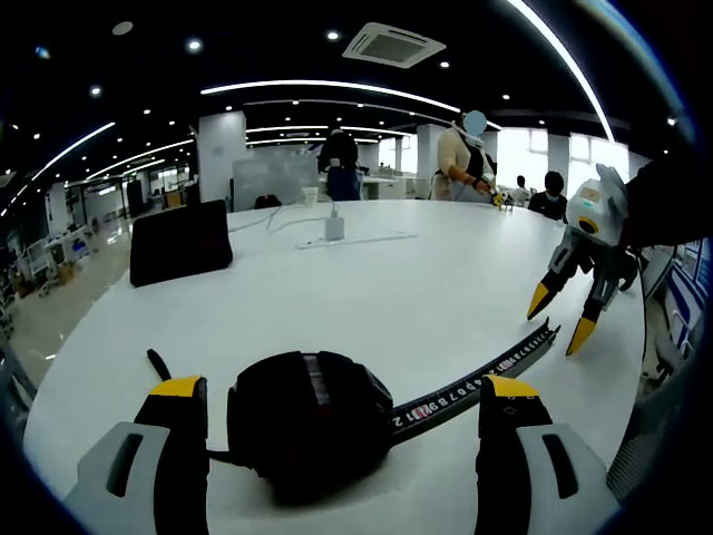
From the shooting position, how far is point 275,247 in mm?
515

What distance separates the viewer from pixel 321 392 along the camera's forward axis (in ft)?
0.28

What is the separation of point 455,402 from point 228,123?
5578 mm

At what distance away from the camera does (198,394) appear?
0.08 m

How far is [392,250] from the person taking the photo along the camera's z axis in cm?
50.2

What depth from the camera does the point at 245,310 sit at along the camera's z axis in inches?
11.41

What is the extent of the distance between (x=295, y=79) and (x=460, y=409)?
4.15 meters

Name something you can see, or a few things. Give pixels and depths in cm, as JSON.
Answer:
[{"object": "blade", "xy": [447, 400], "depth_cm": 15.2}, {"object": "case", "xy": [306, 418], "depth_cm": 7.6}]

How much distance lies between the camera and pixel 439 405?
0.490 ft

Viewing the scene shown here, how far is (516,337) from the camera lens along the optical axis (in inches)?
8.97

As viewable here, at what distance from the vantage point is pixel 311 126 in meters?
5.13

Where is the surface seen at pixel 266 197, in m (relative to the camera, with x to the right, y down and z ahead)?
(-0.420, -0.373, 1.080)

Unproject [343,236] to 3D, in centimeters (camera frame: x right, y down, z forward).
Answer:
(-1.8, -8.4, 54.3)

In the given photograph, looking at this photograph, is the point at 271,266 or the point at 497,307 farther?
the point at 271,266

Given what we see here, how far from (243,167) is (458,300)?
121.1 centimetres

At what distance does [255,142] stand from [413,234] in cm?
617.0

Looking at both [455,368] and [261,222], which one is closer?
[455,368]

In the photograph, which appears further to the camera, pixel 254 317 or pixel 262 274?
pixel 262 274
